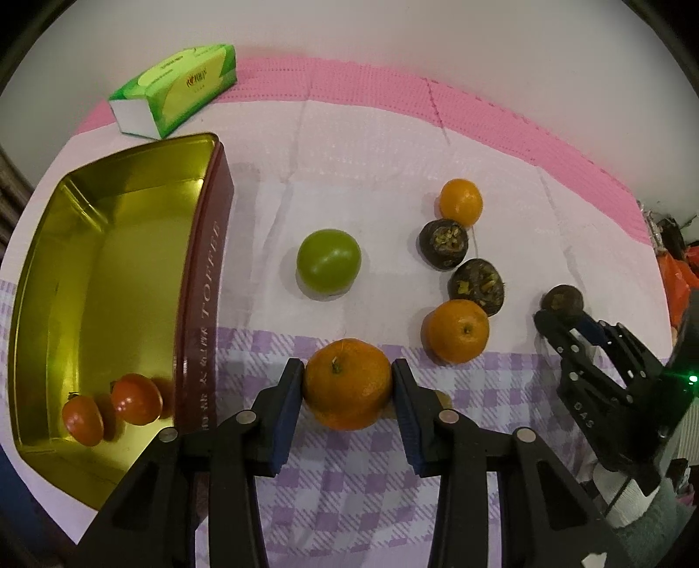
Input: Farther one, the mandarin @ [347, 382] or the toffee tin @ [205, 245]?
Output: toffee tin
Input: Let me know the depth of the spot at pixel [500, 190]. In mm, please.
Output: 230
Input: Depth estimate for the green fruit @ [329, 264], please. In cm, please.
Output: 14.2
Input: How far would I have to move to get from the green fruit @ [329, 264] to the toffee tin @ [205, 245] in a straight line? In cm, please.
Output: 6.9
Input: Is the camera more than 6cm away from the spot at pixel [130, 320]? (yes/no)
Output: yes
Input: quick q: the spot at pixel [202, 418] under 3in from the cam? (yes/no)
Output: no
